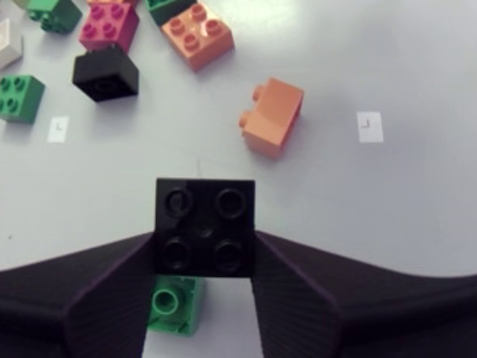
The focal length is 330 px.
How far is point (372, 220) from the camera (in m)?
0.16
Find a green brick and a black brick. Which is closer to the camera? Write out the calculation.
Green brick: at (173, 307), depth ~ 15.2 cm
Black brick: at (204, 212), depth ~ 10.8 cm
Compare the depths: 10.8 < 15.2
Closer: black brick
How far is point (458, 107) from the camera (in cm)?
16.4
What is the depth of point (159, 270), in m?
0.10
